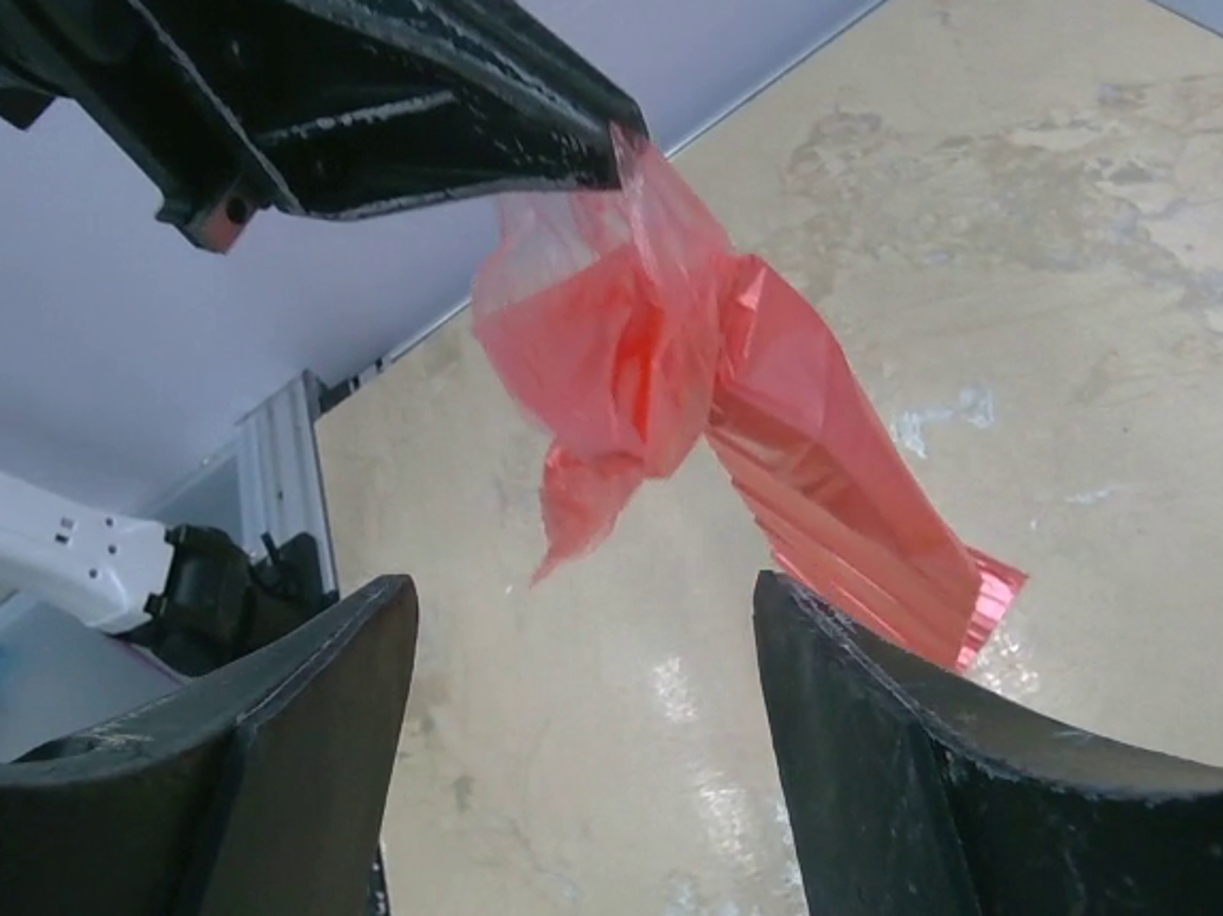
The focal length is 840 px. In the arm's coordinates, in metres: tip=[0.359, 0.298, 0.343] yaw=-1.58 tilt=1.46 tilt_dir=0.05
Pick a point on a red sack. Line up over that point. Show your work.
Red sack: pixel (645, 338)
Spot straight below the gripper: (915, 859)
Gap right in the picture ≈ 0.016 m (as if seen from straight overhead; perspective puts the point's pixel left of the landing spot)
Gap up in the picture ≈ 0.051 m
Picture right, in the arm's axes = (cos(yaw), sin(yaw)) = (cos(-1.58), sin(-1.58)) = (-0.009, -1.000)
Picture up, in the arm's axes = (-sin(yaw), cos(yaw)) = (1.000, -0.009)
Move = gap right × picture right + gap up × picture up = 0.016 × (-0.009, -1.000) + 0.051 × (1.000, -0.009) = (0.051, -0.016) m
New position = tip + move = (0.359, 0.298) + (0.051, -0.016) = (0.410, 0.282) m
Length of the move = √(0.051² + (-0.016)²) = 0.053 m
Lined up before moving (within 0.02 m)? 0.053 ≥ 0.02, so no
